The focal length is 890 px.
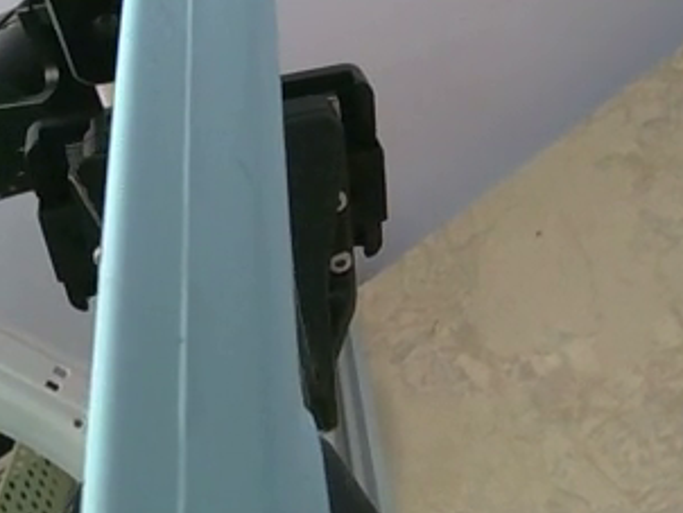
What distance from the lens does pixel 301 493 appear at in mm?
63

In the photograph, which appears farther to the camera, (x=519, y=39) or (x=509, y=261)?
(x=519, y=39)

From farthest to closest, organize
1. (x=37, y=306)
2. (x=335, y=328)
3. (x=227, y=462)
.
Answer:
(x=37, y=306), (x=335, y=328), (x=227, y=462)

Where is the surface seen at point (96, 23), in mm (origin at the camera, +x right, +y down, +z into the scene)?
(-62, -58, 213)

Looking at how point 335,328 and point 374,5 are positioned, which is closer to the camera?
point 335,328

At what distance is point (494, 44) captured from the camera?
0.758 meters

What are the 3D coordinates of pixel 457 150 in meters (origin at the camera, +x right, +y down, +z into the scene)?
(0.101, -0.095, 0.805)

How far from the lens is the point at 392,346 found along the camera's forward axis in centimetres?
71.3

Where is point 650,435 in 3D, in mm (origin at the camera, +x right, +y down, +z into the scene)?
(159, 92, 500)

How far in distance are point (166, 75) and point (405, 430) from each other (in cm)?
57.2

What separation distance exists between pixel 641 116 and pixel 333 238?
0.521m

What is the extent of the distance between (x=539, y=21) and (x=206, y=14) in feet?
2.319

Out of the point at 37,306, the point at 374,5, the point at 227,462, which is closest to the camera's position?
the point at 227,462

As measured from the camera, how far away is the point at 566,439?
535 millimetres

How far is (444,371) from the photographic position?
25.55 inches

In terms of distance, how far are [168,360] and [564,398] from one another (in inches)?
20.37

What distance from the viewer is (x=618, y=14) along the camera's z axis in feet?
2.476

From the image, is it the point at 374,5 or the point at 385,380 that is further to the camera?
the point at 374,5

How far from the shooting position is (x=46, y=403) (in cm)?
50.3

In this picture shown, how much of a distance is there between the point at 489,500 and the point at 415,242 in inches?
13.62

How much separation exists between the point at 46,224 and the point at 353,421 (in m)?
0.437

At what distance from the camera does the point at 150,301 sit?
2.66 inches

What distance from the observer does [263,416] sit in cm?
6.4
